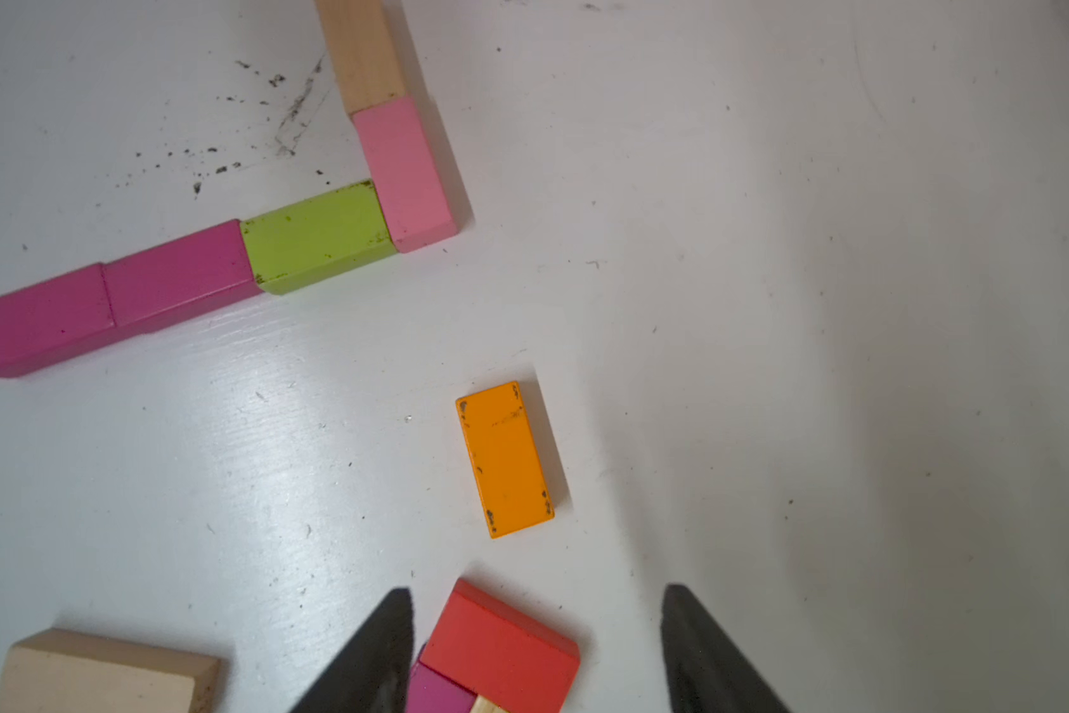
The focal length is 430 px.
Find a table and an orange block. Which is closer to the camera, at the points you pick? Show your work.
Table: pixel (837, 330), depth ≈ 21.3 cm
Orange block: pixel (504, 458), depth ≈ 18.4 cm
Compare the depths: 18.4 < 21.3
Closer to the camera: orange block
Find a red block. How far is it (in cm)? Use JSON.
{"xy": [501, 652], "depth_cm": 17.8}
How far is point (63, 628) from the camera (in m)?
0.184
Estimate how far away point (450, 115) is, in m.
0.212
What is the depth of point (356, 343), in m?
0.200
